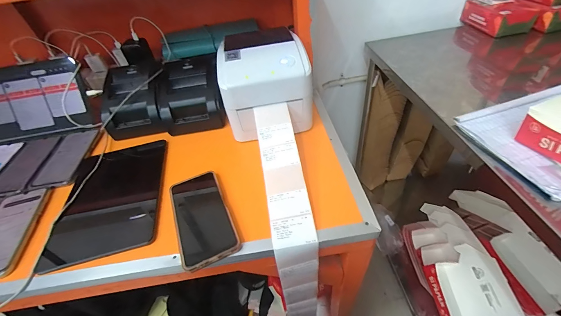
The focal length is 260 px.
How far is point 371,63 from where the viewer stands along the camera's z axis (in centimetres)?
87.8

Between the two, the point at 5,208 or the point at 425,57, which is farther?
the point at 425,57

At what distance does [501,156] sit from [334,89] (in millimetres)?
657

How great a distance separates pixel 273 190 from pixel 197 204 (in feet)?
3.424

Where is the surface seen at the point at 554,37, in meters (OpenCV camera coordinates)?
(0.834, -0.366, 0.770)

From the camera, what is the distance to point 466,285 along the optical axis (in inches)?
34.97

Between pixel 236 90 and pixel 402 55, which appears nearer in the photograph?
pixel 236 90

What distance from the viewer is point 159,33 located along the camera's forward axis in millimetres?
672

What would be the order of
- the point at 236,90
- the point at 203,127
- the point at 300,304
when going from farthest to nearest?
the point at 203,127
the point at 300,304
the point at 236,90

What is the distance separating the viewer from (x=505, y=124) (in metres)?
0.488

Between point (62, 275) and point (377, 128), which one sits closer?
point (62, 275)

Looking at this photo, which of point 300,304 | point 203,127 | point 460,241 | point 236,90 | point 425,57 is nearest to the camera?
point 236,90

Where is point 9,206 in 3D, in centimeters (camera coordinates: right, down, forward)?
(-48.2, 8.6, 46.6)

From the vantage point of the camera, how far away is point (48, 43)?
0.708 m

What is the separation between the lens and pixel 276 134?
0.456m

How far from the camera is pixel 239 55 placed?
482 mm

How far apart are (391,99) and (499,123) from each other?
43.4 centimetres

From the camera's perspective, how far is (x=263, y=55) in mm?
471

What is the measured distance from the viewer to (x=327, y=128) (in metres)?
0.538

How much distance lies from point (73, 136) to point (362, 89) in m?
0.937

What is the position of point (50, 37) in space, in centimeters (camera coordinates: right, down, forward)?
(-60.7, -32.0, 69.4)

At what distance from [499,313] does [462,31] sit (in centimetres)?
92.8

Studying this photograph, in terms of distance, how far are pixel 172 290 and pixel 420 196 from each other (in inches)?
47.96
